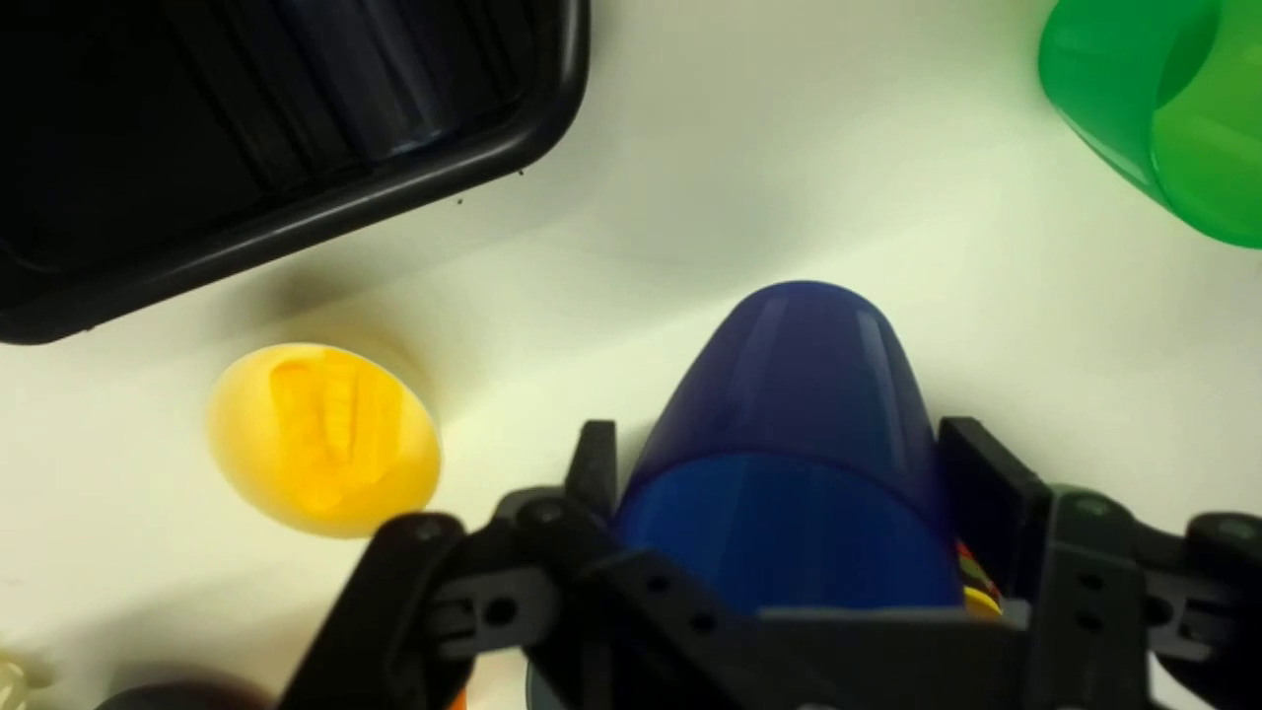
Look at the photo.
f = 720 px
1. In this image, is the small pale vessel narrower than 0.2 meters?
yes
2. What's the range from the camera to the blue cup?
0.146 meters
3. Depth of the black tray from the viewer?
0.210 meters
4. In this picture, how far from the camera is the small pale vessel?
0.259 meters
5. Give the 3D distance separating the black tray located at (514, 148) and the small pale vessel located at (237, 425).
0.145 meters
